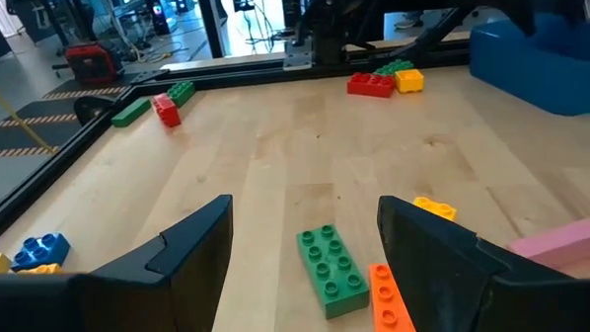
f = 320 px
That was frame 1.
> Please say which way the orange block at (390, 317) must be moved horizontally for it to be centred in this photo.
left
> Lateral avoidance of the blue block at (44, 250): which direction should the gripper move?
right
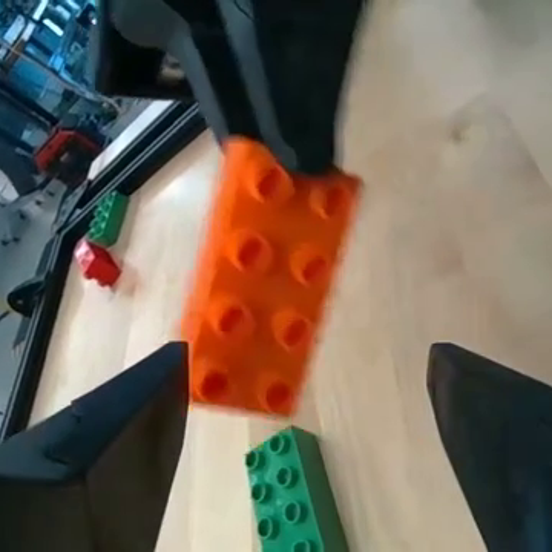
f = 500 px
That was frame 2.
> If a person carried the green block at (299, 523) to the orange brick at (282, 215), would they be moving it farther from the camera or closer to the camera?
closer
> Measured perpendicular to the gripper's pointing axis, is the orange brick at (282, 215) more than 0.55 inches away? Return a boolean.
True
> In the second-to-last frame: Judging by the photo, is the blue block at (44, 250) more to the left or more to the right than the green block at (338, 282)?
left
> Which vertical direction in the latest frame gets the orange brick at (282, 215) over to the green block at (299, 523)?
down
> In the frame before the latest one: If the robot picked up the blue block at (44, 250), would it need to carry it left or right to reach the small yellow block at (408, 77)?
right
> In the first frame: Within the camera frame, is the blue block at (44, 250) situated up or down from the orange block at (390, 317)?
up
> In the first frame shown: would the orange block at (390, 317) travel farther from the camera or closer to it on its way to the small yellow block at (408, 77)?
farther
